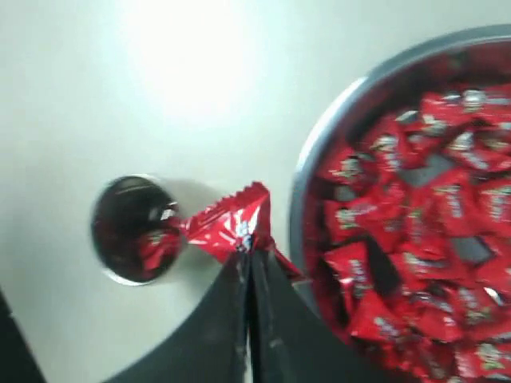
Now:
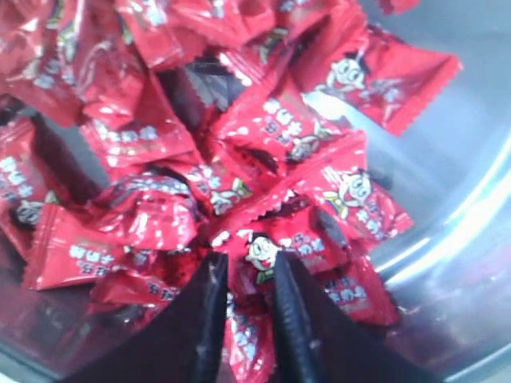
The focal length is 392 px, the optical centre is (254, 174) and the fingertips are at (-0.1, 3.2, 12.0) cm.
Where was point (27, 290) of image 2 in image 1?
[347, 333]
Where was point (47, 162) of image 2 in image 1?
[369, 267]
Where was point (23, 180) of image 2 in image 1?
[361, 273]
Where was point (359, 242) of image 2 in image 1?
out of view
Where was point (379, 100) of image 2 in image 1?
out of view
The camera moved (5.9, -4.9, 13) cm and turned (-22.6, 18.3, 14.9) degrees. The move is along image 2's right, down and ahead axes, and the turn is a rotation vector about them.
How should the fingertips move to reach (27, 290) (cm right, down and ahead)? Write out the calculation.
Same point in image 1: (347, 333)
Lens distortion: small
Without the rotation = (347, 333) rotated by (22.6, -18.3, -14.9) degrees = (233, 158)
Disparity in x = 233 − 27 = 206 px
Pixels from centre = 233 − 254 = -21 px
Depth = (focal length × move right − pixels from centre × move ahead) ÷ disparity = (392 × 5.9 − (-21) × 13) ÷ 206 = (2312.8 − (-273)) ÷ 206 = 2585.8 ÷ 206 = 12.6 cm
Right of the camera = (x − centre x) × depth ÷ focal length = (27 − 254) × 12.6 ÷ 392 = -7.3 cm
Down from the camera = (y − centre y) × depth ÷ focal length = (290 − 174) × 12.6 ÷ 392 = 3.7 cm
From the fingertips = (right, down, depth) − fingertips = (-7.3, 3.7, 12.6) − (-0.1, 3.2, 12.0) = (-7.2, 0.5, 0.6) cm
If I closed now, would that point be between the fingertips? no
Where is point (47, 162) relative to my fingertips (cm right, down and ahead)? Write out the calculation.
Same point in image 1: (369, 267)
Lens distortion: small
Without the rotation = (369, 267) rotated by (22.6, -18.3, -14.9) degrees = (239, 95)
Disparity in x = 239 − 47 = 192 px
Pixels from centre = 239 − 254 = -15 px
Depth = (focal length × move right − pixels from centre × move ahead) ÷ disparity = (392 × 5.9 − (-15) × 13) ÷ 192 = (2312.8 − (-195)) ÷ 192 = 2507.8 ÷ 192 = 13.1 cm
Right of the camera = (x − centre x) × depth ÷ focal length = (47 − 254) × 13.1 ÷ 392 = -6.9 cm
Down from the camera = (y − centre y) × depth ÷ focal length = (162 − 174) × 13.1 ÷ 392 = -0.4 cm
From the fingertips = (right, down, depth) − fingertips = (-6.9, -0.4, 13.1) − (-0.1, 3.2, 12.0) = (-6.8, -3.6, 1.1) cm
If I closed now, would that point be between the fingertips? no
